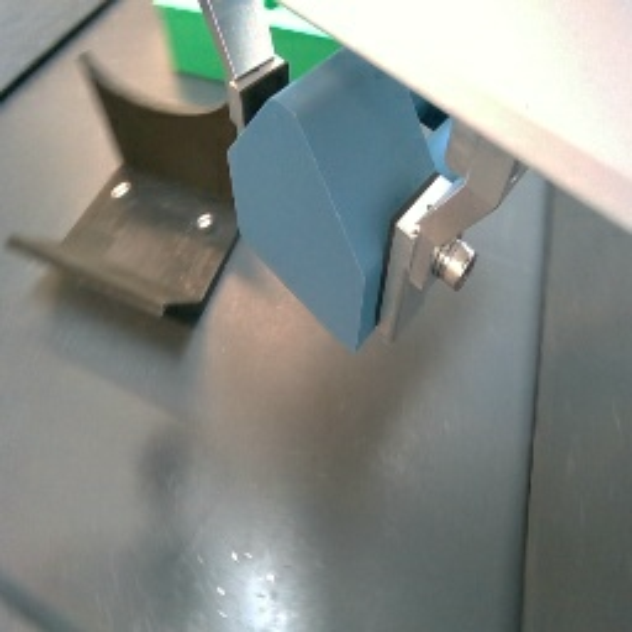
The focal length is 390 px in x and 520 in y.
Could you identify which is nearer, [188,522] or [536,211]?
[188,522]

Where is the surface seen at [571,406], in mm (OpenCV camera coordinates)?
(135, 35, 196)

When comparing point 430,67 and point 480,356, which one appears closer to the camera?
point 430,67

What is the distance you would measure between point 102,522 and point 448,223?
20.2 centimetres

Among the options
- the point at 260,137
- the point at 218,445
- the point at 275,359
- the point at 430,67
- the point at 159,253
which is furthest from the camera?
the point at 159,253

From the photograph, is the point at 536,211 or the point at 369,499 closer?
the point at 369,499

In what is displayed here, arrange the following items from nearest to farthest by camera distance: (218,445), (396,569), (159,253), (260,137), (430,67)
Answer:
(430,67) → (260,137) → (396,569) → (218,445) → (159,253)

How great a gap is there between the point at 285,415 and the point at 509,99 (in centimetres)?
18.2

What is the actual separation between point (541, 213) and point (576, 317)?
0.298ft

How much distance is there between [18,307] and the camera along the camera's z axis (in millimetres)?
265

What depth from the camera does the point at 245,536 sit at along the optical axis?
7.69 inches

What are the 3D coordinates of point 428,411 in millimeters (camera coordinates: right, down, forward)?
(69, 41, 221)

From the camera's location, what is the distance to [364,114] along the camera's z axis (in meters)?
0.122

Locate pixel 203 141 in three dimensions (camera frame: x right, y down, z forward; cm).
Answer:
(-7.2, -9.0, 26.4)

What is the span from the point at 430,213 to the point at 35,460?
0.768 feet

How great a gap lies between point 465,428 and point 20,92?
463 mm

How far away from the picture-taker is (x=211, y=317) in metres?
0.255

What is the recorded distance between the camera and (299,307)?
256mm

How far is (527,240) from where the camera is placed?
274 millimetres

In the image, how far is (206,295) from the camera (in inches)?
10.11

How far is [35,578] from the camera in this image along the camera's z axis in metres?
0.190

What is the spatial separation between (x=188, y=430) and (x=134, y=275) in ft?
0.307

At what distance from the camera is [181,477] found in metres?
0.210
